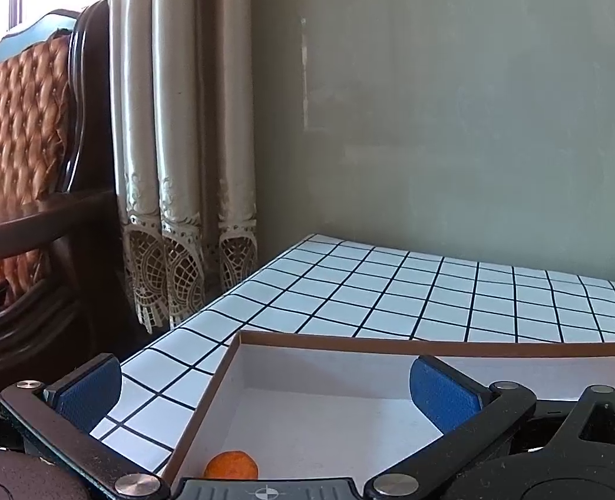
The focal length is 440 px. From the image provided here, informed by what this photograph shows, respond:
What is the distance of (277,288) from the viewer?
1.533 feet

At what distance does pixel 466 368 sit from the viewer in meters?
0.275

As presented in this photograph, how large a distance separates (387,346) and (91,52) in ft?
2.069

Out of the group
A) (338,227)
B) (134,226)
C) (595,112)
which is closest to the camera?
(595,112)

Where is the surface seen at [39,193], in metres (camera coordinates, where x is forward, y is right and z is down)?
(0.625, -0.438, -0.095)

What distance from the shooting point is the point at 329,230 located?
2.173ft

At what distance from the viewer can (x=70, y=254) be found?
2.021 feet

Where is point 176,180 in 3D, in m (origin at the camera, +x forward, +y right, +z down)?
(0.568, -0.175, -0.094)

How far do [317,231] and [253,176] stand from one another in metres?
0.128

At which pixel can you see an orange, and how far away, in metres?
(232, 464), 0.196 metres

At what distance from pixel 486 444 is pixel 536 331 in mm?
361

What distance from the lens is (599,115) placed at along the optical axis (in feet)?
1.517

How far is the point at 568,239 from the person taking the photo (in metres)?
0.523

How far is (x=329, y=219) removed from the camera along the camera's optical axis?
657mm

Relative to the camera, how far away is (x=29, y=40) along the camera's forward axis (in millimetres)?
712

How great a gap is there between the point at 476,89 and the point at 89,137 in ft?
1.904

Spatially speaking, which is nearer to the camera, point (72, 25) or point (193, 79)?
point (193, 79)

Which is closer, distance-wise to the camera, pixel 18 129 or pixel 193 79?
pixel 193 79
